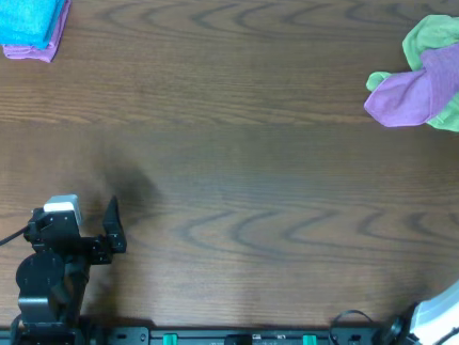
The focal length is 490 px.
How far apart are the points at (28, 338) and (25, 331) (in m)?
0.009
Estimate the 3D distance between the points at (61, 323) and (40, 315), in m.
0.029
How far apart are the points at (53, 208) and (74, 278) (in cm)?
14.4
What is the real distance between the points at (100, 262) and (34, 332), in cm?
14.0
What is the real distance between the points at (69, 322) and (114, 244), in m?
0.130
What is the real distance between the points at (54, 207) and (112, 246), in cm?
11.7
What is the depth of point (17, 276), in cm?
58.3
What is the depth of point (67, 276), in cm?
60.5
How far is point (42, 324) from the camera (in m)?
0.603
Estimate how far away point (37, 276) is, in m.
0.584
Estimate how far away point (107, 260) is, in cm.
72.7
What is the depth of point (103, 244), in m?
0.697
